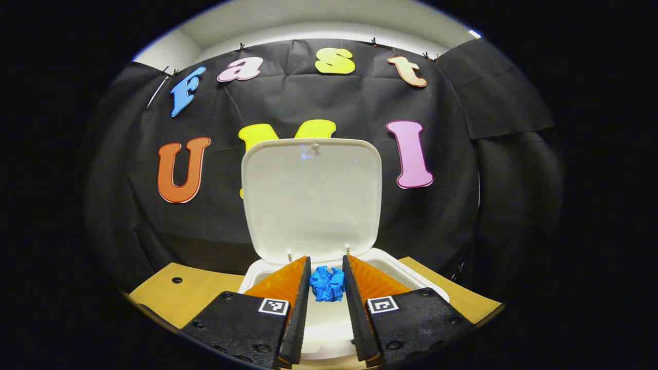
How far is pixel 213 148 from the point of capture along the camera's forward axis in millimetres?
484

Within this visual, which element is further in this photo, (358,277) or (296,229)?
(296,229)

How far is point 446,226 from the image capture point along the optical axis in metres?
0.56

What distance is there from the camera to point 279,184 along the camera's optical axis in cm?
20.0

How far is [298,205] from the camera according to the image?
210mm

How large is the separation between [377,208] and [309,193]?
4.12 inches

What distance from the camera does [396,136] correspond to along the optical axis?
59.5cm

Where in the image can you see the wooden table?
(174,298)

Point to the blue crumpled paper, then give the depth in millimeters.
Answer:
(328, 284), 113 millimeters

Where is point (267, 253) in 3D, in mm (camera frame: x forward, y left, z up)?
(206, 85, -103)

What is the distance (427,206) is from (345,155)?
537 millimetres

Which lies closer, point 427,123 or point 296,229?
point 296,229

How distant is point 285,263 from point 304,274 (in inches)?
4.38

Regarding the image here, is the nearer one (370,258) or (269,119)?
(370,258)

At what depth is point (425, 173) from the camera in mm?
569

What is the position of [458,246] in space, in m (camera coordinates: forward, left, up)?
(0.557, -0.632, -0.309)

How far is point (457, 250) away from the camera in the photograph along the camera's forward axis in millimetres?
558

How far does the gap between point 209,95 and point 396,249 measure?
1.11 m

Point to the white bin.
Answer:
[406,269]

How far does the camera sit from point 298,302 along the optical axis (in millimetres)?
71
